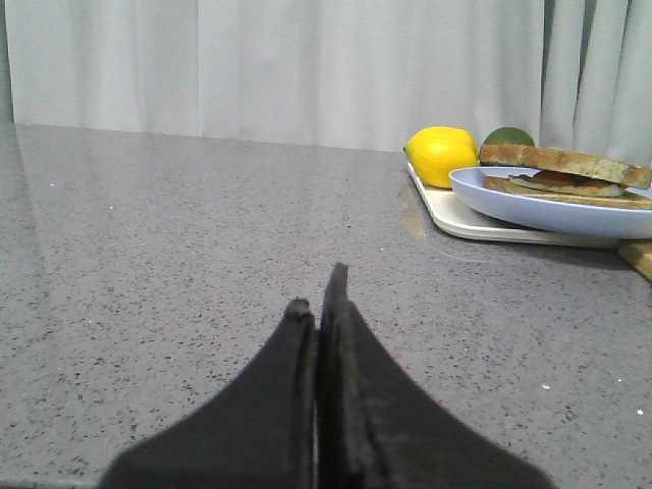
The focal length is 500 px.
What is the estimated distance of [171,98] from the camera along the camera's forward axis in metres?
0.76

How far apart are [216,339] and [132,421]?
6.8 centimetres

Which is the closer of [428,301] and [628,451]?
[628,451]

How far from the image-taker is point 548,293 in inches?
14.11

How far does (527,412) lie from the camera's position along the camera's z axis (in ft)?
0.79

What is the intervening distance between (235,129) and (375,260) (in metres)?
0.46

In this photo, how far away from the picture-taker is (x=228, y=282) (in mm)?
344

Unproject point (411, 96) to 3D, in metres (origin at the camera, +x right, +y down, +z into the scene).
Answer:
(0.127, -0.190, 0.756)

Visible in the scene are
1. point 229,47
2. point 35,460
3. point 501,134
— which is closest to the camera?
point 35,460

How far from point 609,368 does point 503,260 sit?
0.14m

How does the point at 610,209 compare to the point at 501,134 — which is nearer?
the point at 610,209

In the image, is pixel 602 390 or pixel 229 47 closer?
pixel 602 390

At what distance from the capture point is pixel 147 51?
73.5 cm

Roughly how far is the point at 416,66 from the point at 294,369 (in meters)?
0.72

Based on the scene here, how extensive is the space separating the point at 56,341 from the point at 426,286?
9.13 inches

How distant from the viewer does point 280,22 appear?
28.23 inches

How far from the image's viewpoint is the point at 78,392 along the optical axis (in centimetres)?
23.4

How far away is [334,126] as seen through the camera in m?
0.78

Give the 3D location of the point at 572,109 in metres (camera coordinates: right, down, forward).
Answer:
(0.367, -0.168, 0.753)

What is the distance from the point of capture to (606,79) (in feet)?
2.42

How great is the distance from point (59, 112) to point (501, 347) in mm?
748

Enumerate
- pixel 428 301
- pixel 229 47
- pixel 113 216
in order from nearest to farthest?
1. pixel 428 301
2. pixel 113 216
3. pixel 229 47

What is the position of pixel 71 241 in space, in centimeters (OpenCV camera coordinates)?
(-19.8, 1.6, 39.0)
